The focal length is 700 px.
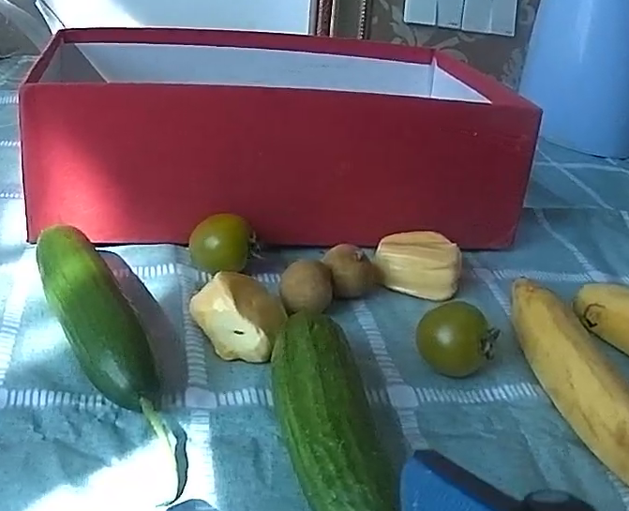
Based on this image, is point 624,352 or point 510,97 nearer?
point 624,352

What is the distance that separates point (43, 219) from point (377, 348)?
19.7cm

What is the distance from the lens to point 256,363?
1.038ft

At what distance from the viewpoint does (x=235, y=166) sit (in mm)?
382

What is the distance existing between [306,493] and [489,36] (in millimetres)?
869

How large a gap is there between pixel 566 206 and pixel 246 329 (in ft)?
1.130

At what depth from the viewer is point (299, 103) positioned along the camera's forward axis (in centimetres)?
37.4

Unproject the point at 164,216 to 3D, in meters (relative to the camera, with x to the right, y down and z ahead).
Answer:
(-0.084, -0.023, 0.387)

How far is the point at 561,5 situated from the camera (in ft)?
2.206

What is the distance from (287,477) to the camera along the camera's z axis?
257mm

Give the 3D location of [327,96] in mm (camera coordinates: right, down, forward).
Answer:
(9, -86, 376)

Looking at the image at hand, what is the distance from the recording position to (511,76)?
1.003 metres

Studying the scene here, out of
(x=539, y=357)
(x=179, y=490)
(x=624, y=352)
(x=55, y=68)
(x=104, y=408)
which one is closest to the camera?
(x=179, y=490)

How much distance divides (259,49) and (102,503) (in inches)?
15.46

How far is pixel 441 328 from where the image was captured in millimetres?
322

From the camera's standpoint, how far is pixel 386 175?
1.329 ft

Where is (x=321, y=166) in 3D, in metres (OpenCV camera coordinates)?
(0.005, -0.050, 0.394)

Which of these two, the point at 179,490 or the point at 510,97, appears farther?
the point at 510,97

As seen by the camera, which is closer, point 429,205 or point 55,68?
point 429,205

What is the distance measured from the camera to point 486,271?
0.426 metres

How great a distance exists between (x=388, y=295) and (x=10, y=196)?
254 millimetres

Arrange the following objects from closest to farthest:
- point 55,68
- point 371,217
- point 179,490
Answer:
1. point 179,490
2. point 371,217
3. point 55,68

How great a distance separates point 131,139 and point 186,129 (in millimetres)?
30
